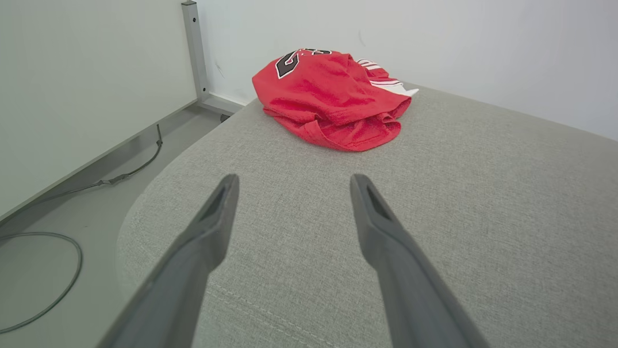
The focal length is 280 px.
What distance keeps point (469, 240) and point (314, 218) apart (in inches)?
5.40

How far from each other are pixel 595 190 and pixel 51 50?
0.86 m

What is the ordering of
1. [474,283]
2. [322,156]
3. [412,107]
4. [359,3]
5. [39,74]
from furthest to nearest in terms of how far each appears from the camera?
[359,3]
[39,74]
[412,107]
[322,156]
[474,283]

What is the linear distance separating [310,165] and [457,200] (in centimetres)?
14.9

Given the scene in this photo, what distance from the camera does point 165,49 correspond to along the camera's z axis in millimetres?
718

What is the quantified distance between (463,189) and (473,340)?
0.27 m

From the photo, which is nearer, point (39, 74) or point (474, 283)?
point (474, 283)

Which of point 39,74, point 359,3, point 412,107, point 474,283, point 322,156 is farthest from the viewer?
point 359,3

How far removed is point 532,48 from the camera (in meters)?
0.54

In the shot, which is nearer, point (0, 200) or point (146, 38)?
point (0, 200)

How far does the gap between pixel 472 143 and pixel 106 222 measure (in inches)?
29.16

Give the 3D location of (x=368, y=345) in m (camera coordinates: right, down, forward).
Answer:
(0.043, 0.125, 0.215)

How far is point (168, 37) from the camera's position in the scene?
711 mm

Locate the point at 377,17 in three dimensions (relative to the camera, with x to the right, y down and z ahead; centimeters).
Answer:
(15.3, -34.8, 61.2)

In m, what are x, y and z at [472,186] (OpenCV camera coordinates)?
(0.166, 0.013, 0.299)

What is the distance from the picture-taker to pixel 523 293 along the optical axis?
0.23 meters

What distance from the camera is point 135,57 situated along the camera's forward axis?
64.5cm

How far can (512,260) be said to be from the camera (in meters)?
0.25

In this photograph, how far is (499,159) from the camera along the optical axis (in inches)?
13.18

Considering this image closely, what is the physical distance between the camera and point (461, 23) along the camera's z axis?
1.839 ft

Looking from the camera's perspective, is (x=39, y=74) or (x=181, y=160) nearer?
(x=181, y=160)

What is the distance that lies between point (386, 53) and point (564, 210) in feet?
1.60

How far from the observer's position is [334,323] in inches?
8.78
